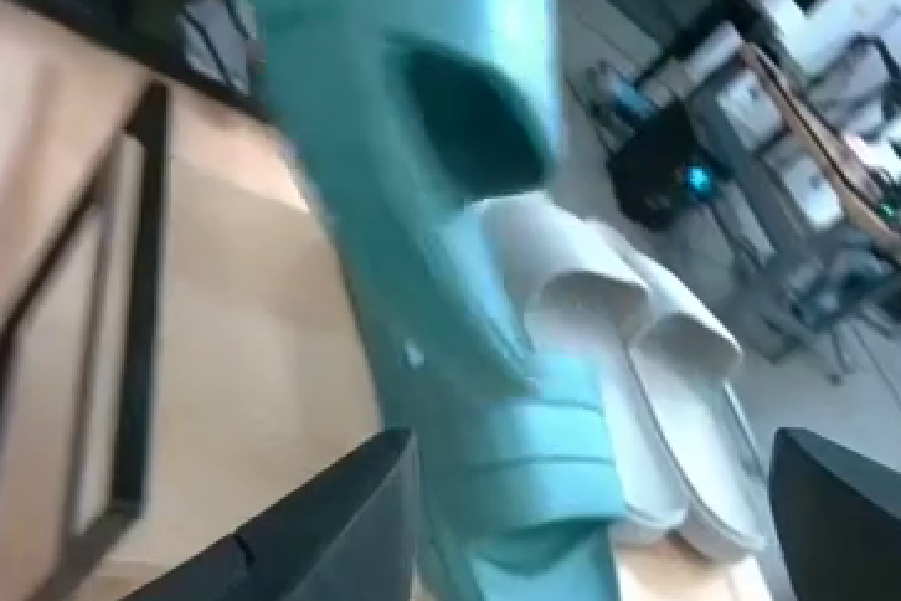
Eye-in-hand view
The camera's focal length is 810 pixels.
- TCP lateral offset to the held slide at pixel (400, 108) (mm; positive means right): -36
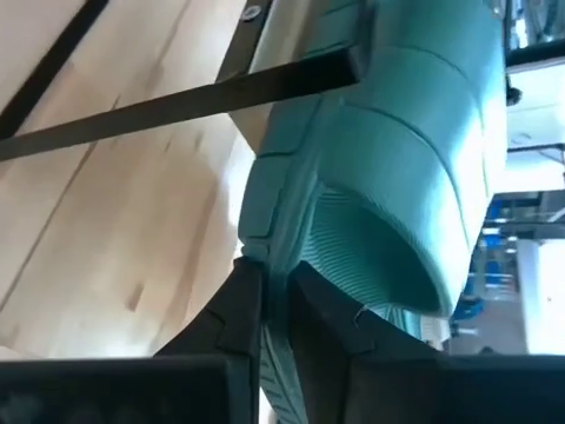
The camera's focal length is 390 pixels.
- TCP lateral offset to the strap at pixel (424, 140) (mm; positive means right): 41
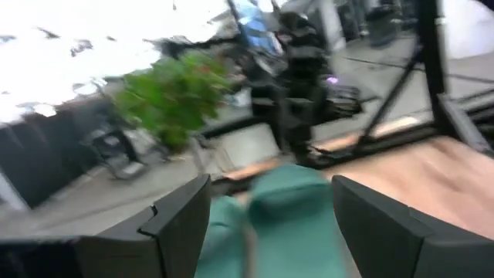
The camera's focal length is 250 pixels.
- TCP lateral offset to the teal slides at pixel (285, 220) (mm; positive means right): 34
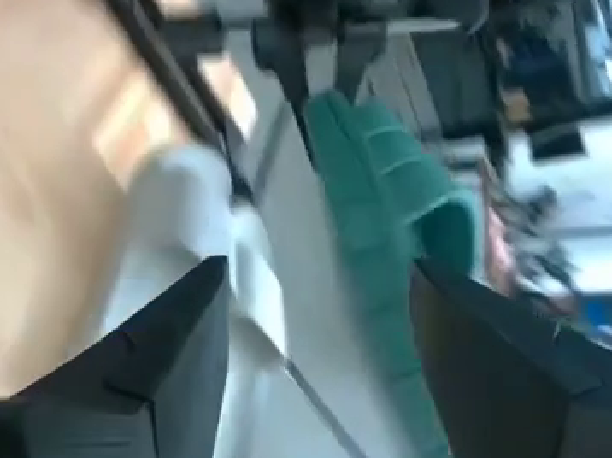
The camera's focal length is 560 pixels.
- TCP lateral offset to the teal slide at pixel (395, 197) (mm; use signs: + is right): 35
